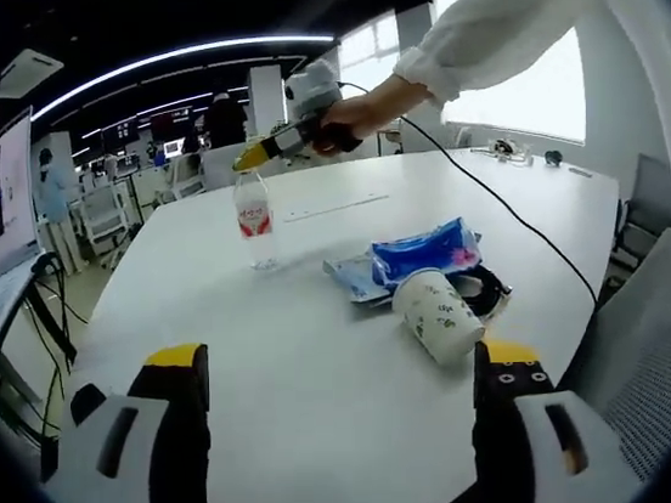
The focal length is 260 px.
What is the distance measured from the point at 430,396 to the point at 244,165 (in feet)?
1.12

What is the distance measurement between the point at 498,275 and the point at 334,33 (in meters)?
5.16

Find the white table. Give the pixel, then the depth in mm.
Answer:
(309, 345), 260 mm

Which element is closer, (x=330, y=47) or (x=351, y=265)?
(x=351, y=265)

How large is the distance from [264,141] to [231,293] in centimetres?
22.0

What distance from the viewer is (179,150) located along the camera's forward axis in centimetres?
275.6

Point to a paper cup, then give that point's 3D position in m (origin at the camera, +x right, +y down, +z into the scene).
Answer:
(439, 316), at (0.089, 0.057, 0.203)

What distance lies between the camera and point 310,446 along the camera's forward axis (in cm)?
16.0

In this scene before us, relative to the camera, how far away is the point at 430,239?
12.51 inches

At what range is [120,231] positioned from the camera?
2049 mm

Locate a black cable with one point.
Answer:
[519, 219]

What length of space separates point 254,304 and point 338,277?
11.8 centimetres

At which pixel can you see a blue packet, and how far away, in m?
(422,250), 0.315 m

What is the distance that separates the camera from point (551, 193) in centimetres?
61.3

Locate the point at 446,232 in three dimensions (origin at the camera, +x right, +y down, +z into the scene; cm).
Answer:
(14.6, -2.3, 31.3)

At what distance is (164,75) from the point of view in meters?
3.32

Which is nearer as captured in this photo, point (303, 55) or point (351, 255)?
point (351, 255)

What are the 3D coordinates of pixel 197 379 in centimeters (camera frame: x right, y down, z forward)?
(-5.2, 4.9, 7.7)

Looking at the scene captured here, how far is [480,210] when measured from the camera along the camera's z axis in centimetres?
53.3

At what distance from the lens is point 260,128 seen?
510.0 centimetres

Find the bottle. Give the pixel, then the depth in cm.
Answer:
(255, 219), 34.7 cm

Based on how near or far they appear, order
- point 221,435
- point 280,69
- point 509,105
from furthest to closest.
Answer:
point 280,69 → point 509,105 → point 221,435
